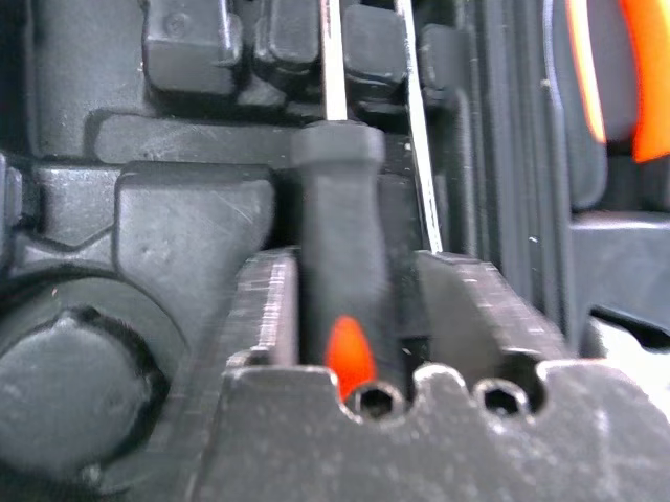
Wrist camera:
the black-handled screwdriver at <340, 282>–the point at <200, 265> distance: 0.03 m
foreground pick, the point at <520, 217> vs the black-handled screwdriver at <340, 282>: the black-handled screwdriver at <340, 282>
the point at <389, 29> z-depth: 0.11 m
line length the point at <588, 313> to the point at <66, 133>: 0.15 m
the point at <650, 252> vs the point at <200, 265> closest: the point at <200, 265>
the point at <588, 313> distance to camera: 0.12 m
